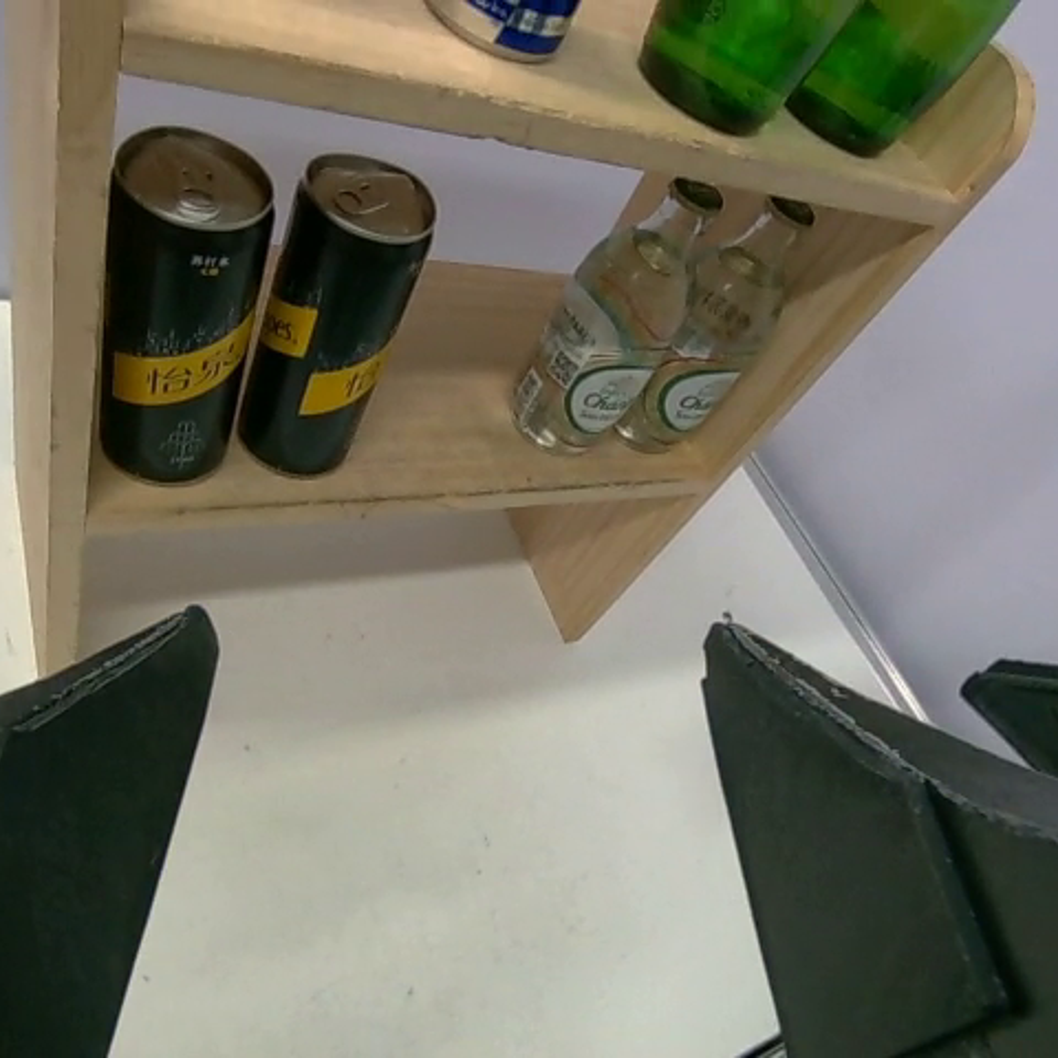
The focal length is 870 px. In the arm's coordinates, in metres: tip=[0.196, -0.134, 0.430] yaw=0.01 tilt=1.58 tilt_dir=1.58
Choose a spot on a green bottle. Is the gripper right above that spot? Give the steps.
Green bottle: at (898, 56)
Going straight down, the gripper lands at: (157, 1045)
Gap right in the picture ≈ 0.163 m
Gap up in the picture ≈ 0.295 m
Picture right, in the arm's axes = (cos(yaw), sin(yaw)) = (cos(0.01), sin(0.01)) = (1.000, 0.010)
Picture up, in the arm's axes = (-sin(yaw), cos(yaw)) = (-0.010, 1.000)
Move = gap right · picture right + gap up · picture up = 0.163 · (1.000, 0.010) + 0.295 · (-0.010, 1.000) = (0.160, 0.297) m
New position = tip + move = (0.196, -0.134) + (0.160, 0.297) = (0.356, 0.163) m
Distance to move = √(0.160² + 0.297²) = 0.337 m
Lined up (within 0.02 m)? 0.337 ≥ 0.02, so no
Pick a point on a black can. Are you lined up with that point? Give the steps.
Black can: at (192, 199)
Going straight down, the gripper lands at: (157, 1045)
Gap right in the picture ≈ -0.080 m, after correcting for the viewing angle (in raw pixels, the point is right of the landing spot)
Gap up in the picture ≈ 0.191 m
Picture right, in the arm's axes = (cos(yaw), sin(yaw)) = (cos(0.01), sin(0.01)) = (1.000, 0.010)
Picture up, in the arm's axes = (-sin(yaw), cos(yaw)) = (-0.010, 1.000)
Move = gap right · picture right + gap up · picture up = -0.080 · (1.000, 0.010) + 0.191 · (-0.010, 1.000) = (-0.082, 0.190) m
New position = tip + move = (0.196, -0.134) + (-0.082, 0.190) = (0.114, 0.056) m
Distance to move = √((-0.082)² + 0.190²) = 0.207 m
Lined up (within 0.02 m)? 0.207 ≥ 0.02, so no
